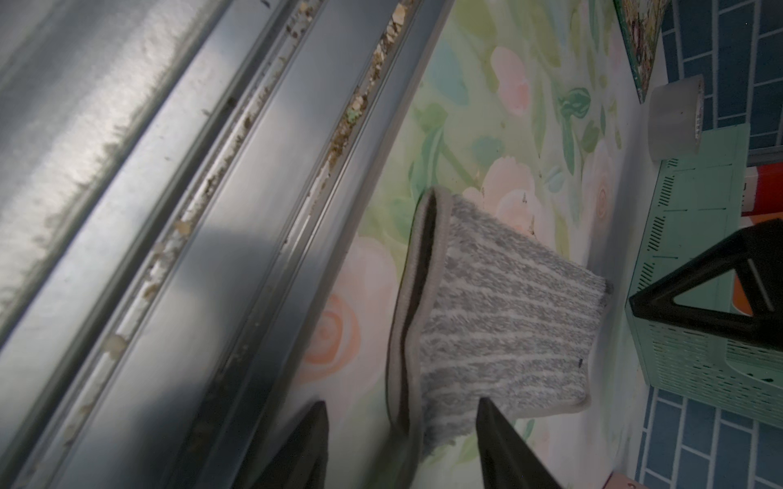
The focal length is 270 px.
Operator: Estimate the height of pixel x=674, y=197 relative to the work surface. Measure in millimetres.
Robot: Its height is 23 mm.
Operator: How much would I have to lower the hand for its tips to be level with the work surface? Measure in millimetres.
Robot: The drop is 22 mm.
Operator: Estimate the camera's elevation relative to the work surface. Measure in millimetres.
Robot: The camera is at 93 mm.
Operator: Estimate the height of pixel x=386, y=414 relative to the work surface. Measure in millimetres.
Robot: It's 0 mm up.
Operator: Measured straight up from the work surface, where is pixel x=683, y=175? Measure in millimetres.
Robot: Its height is 28 mm.
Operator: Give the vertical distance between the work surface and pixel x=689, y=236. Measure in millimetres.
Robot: It's 47 mm up.
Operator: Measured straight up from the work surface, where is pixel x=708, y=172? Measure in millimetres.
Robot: Its height is 53 mm.
